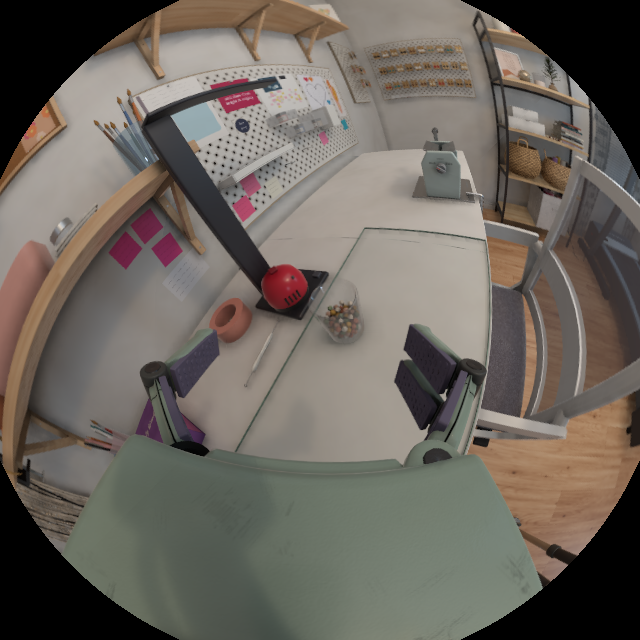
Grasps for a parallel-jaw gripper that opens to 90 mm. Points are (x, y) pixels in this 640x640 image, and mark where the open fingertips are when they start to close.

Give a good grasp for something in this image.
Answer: [[252, 351], [272, 357]]

